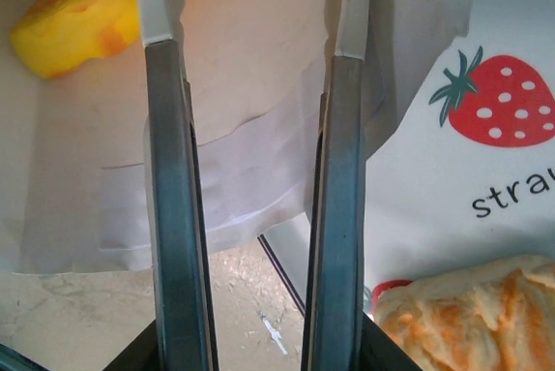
You're trying to reach the croissant located at (484, 326). Move left or right?
Answer: right
How far must the jaws travel forward to reach the level of the croissant located at (484, 326)?
Answer: 69 mm
To point my fingers straight at the croissant located at (484, 326), up or down in my image?
Answer: down
